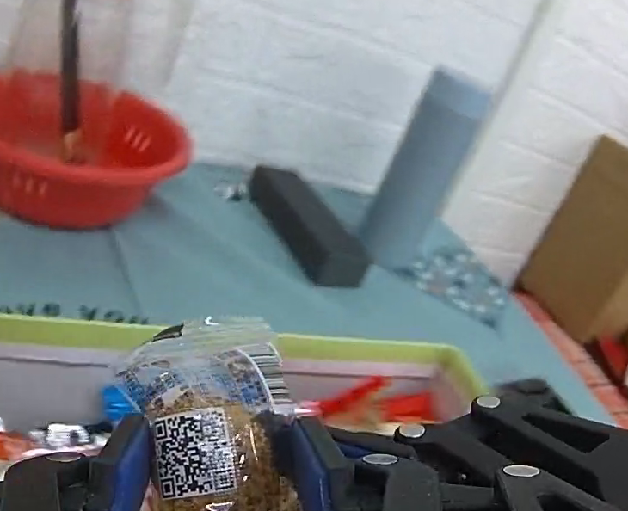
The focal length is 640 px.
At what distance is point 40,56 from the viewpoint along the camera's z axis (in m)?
0.421

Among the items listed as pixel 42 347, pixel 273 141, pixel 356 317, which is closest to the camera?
pixel 42 347

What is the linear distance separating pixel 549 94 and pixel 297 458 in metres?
0.735

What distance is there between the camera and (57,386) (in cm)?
23.9

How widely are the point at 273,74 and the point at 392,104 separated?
0.144 meters

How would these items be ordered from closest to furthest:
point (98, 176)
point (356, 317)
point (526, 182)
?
point (98, 176)
point (356, 317)
point (526, 182)

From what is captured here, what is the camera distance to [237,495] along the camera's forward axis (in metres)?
0.131

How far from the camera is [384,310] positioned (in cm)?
52.9

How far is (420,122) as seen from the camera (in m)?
0.547

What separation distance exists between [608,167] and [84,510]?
0.870m

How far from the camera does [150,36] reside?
0.440m

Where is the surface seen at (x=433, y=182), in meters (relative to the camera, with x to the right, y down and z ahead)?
(0.107, -0.065, 0.563)

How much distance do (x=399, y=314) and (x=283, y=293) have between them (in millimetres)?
110

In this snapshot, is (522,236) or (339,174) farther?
(522,236)

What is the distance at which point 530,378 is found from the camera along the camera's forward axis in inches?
20.84

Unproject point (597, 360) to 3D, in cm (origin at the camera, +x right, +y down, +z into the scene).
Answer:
(39.4, 13.8, 81.6)

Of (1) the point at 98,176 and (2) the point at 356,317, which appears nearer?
(1) the point at 98,176

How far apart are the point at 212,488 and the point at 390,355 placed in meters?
0.193

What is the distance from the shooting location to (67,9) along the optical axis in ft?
1.323

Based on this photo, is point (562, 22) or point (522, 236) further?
point (522, 236)

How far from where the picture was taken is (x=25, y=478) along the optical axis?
0.084 m

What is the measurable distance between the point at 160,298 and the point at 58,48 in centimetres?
19.8

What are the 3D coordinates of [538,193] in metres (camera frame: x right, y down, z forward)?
(0.313, -0.087, 0.852)
